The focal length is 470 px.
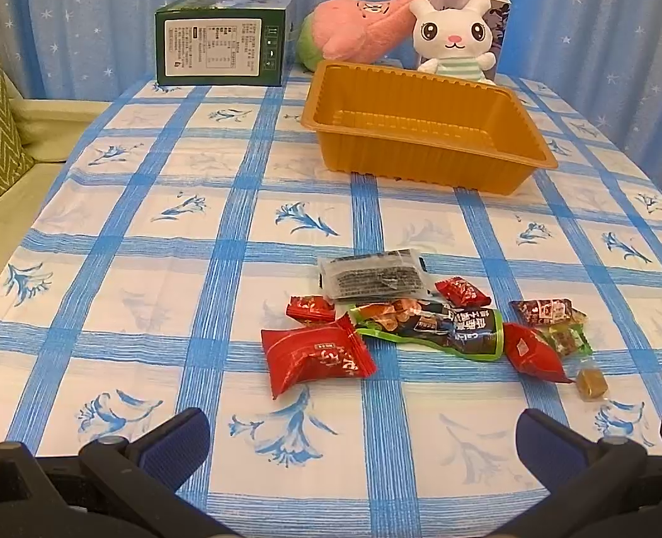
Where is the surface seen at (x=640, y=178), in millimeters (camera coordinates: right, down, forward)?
(472, -148, 602)

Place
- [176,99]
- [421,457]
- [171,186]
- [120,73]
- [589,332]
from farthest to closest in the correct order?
[120,73] > [176,99] > [171,186] > [589,332] > [421,457]

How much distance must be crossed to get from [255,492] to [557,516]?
21.7 centimetres

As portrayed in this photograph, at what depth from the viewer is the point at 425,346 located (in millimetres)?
334

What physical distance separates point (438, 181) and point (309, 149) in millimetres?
156

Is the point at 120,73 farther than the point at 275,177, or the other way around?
the point at 120,73

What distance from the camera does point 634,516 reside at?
2.15 inches

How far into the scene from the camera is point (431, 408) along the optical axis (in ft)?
0.964

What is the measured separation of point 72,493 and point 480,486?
0.241m

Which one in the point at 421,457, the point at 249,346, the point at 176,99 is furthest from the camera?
the point at 176,99

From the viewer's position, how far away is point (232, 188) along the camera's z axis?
47.3cm

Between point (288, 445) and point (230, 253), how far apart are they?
0.609 feet

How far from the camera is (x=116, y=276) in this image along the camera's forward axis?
0.363 m

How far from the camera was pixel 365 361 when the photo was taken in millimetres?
300

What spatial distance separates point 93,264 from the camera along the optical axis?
1.221ft

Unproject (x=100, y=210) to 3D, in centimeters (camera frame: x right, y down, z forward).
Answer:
(-23.1, -6.1, 42.9)

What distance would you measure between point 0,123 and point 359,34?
3.195 ft

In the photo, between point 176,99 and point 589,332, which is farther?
point 176,99

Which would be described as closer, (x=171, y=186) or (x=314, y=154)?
(x=171, y=186)

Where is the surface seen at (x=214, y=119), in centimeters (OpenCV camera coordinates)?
(-15.6, -19.9, 59.0)

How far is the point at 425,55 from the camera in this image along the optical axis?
0.678 meters

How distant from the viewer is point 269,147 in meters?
0.541

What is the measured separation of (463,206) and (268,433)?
32.4 cm
